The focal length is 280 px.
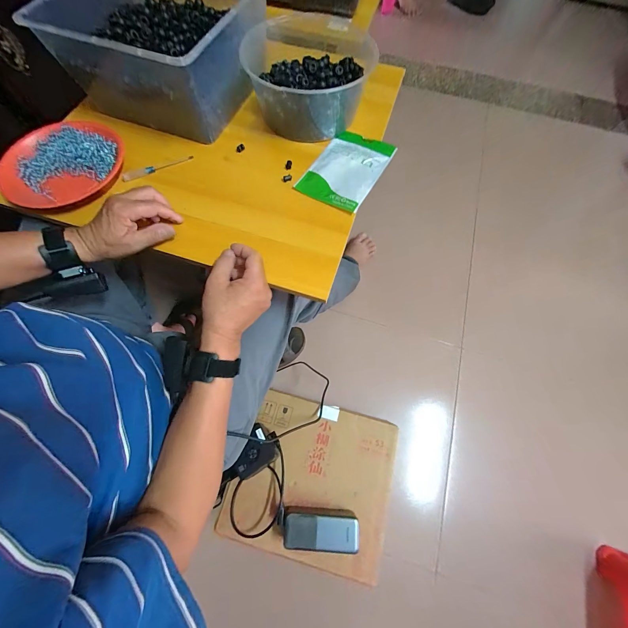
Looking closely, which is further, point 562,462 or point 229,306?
point 562,462

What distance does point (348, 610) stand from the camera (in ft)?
2.55

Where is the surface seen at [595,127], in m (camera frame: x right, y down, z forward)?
(1.222, -0.810, 1.208)

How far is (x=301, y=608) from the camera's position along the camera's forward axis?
0.78 meters

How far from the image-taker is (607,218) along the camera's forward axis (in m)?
1.22

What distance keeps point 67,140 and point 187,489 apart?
23.30 inches

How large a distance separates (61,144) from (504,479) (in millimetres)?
1514

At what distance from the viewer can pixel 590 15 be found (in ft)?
4.55

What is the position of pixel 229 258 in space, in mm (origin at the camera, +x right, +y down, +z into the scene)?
(-114, -76, 378)

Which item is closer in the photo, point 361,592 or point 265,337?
point 265,337

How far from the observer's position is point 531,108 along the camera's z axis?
123.7 cm

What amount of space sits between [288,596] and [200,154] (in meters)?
1.15

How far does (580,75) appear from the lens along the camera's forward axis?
1.34 meters

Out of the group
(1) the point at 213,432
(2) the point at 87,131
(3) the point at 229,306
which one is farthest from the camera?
(2) the point at 87,131

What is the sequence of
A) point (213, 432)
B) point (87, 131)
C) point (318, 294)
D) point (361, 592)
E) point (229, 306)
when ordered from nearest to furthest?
point (213, 432) → point (229, 306) → point (318, 294) → point (87, 131) → point (361, 592)

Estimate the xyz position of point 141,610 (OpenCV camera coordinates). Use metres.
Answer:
(-0.115, 0.198, 0.185)

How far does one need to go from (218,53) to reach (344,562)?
890 millimetres

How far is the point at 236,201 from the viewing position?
1.554 feet

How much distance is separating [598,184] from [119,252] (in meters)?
1.80

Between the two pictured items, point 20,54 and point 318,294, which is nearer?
point 318,294

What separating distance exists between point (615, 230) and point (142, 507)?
1838mm

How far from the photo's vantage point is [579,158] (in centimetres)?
123.7

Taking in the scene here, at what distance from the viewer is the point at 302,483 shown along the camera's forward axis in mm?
546
